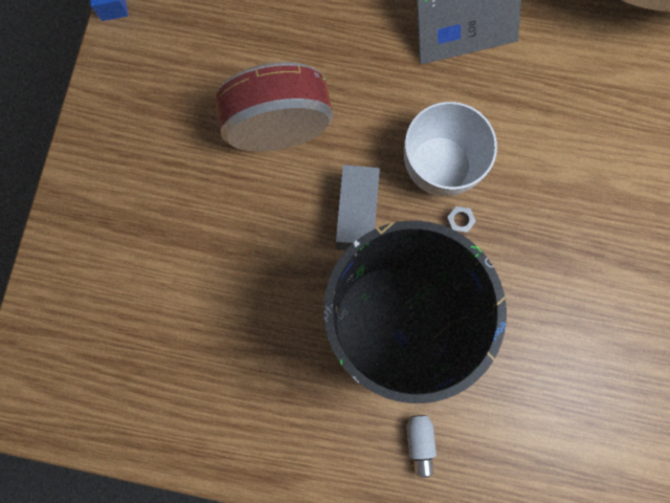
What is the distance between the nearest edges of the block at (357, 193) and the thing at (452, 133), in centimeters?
2.0
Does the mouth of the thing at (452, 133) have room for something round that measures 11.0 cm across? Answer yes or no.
no
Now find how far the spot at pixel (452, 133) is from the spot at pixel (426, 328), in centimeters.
15.7
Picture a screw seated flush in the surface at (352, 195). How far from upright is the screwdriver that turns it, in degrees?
0
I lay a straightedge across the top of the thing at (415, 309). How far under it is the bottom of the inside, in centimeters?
12.8
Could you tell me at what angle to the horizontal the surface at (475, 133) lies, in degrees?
80
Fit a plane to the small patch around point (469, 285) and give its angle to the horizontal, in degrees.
89
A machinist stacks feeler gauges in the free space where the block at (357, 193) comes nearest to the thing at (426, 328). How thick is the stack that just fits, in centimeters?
0.9
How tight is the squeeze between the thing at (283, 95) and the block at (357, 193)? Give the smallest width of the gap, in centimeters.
3.2
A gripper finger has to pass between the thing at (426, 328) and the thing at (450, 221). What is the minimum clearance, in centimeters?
3.8
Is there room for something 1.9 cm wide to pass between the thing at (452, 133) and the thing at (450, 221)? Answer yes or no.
no
